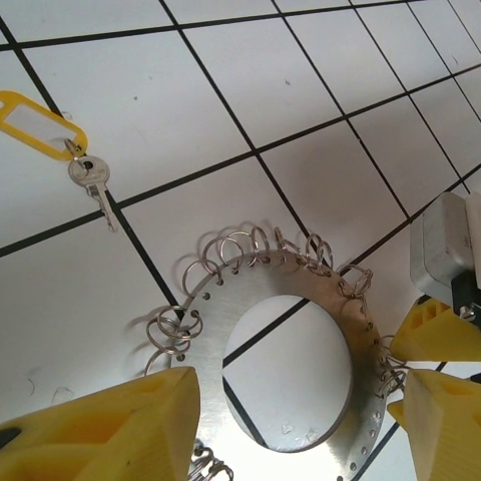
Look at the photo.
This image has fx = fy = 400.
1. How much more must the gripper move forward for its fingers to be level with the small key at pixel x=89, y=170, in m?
0.131 m.
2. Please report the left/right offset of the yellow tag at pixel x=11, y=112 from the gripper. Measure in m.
Left by 0.143 m.
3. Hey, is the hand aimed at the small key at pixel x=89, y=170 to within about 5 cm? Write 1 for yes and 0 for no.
0
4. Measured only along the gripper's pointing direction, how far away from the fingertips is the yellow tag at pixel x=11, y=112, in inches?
5.3 in.
